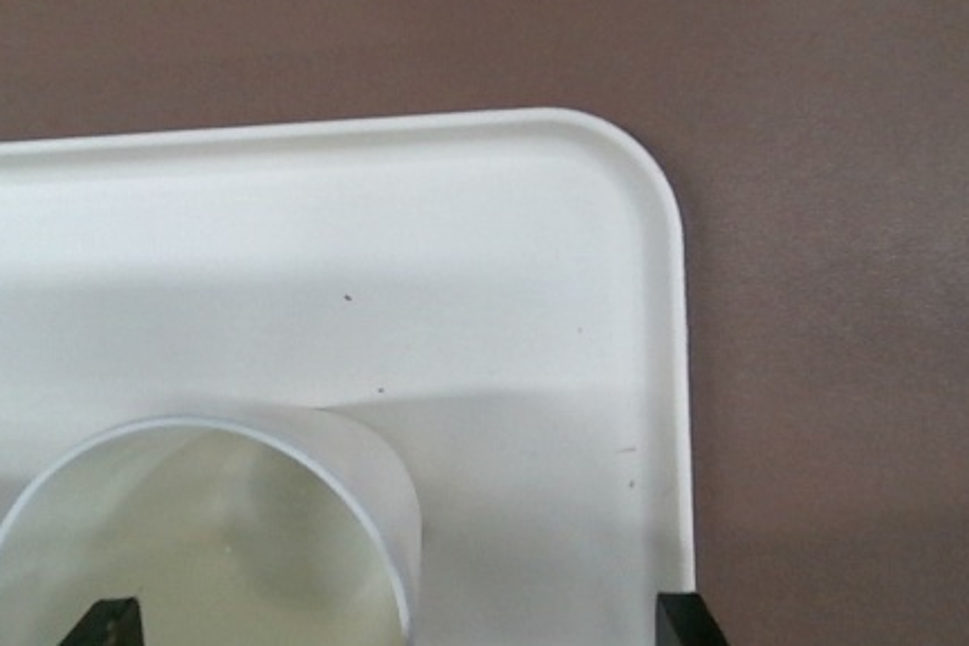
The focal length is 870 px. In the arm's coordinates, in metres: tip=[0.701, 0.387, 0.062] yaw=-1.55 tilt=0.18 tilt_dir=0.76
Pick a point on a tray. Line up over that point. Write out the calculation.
Tray: at (454, 279)
Going straight down, the gripper lands at: (426, 556)
Error right in the picture ≈ 0.004 m
Error up in the picture ≈ 0.064 m
Picture right, in the arm's axes = (cos(yaw), sin(yaw)) = (cos(-1.55), sin(-1.55)) = (0.021, -1.000)
Picture up, in the arm's axes = (-sin(yaw), cos(yaw)) = (1.000, 0.021)
Move = error right × picture right + error up × picture up = 0.004 × (0.021, -1.000) + 0.064 × (1.000, 0.021) = (0.064, -0.003) m
New position = tip + move = (0.701, 0.387) + (0.064, -0.003) = (0.765, 0.384) m
Length of the move = √(0.064² + (-0.003)²) = 0.064 m
Already lined up (within 0.02 m)? 0.064 ≥ 0.02, so no
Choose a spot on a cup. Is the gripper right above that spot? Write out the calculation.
Cup: at (259, 525)
Going straight down, the gripper lands at: (426, 556)
Error right in the picture ≈ -0.048 m
Error up in the picture ≈ 0.000 m
Picture right, in the arm's axes = (cos(yaw), sin(yaw)) = (cos(-1.55), sin(-1.55)) = (0.021, -1.000)
Picture up, in the arm's axes = (-sin(yaw), cos(yaw)) = (1.000, 0.021)
Move = error right × picture right + error up × picture up = -0.048 × (0.021, -1.000) + 0.000 × (1.000, 0.021) = (-0.001, 0.048) m
New position = tip + move = (0.701, 0.387) + (-0.001, 0.048) = (0.700, 0.435) m
Length of the move = √((-0.001)² + 0.048²) = 0.048 m
Lined up (within 0.02 m)? 0.048 ≥ 0.02, so no
